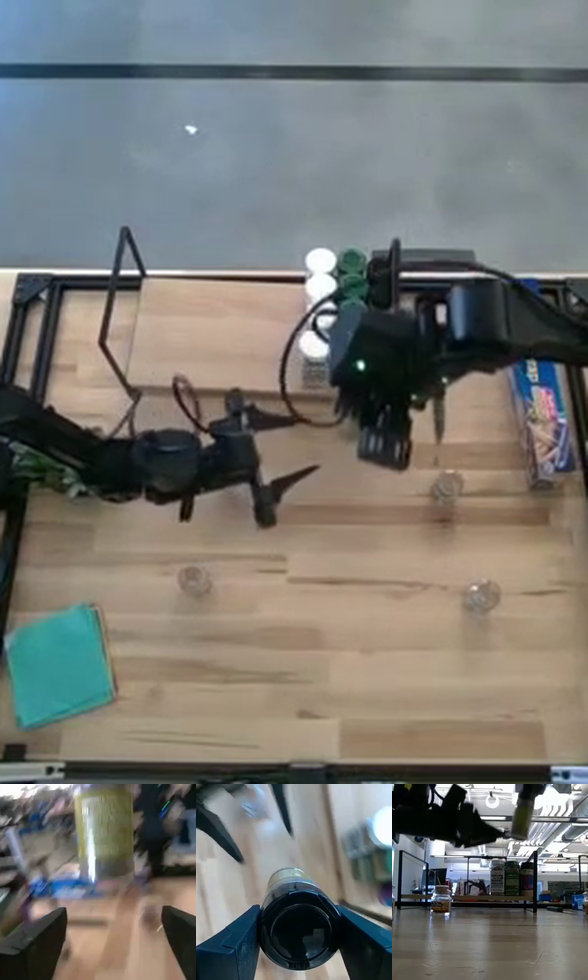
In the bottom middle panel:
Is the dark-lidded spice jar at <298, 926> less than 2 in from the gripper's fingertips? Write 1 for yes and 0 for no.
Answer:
1
